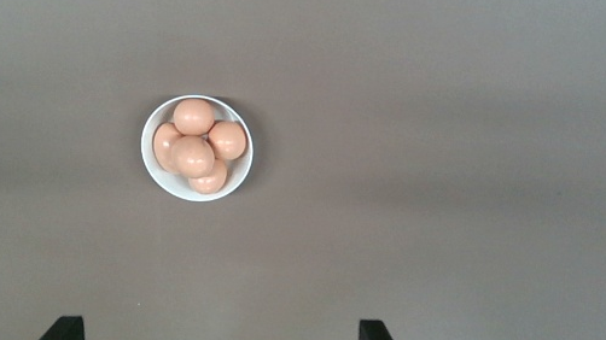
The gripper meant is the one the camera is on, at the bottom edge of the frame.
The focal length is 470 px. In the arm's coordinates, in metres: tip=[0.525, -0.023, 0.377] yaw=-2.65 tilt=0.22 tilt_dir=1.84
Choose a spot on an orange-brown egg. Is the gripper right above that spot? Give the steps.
Orange-brown egg: at (193, 157)
Spot straight below the gripper: (259, 102)
Offset right in the image ~ -0.066 m
Offset up in the image ~ -0.042 m
Image right, in the arm's axes = (cos(yaw), sin(yaw)) = (cos(-2.65), sin(-2.65)) = (-0.882, -0.472)
Image up, in the arm's axes = (-sin(yaw), cos(yaw)) = (0.472, -0.882)
Move = offset right * image right + offset up * image up = -0.066 * (-0.882, -0.472) + (-0.042) * (0.472, -0.882) = (0.038, 0.068) m
Goal = tip + move = (0.525, -0.023) + (0.038, 0.068) = (0.563, 0.045) m
Length of the move = sqrt(0.038**2 + 0.068**2) = 0.078 m
Lined up (within 0.02 m)? 0.078 >= 0.02, so no
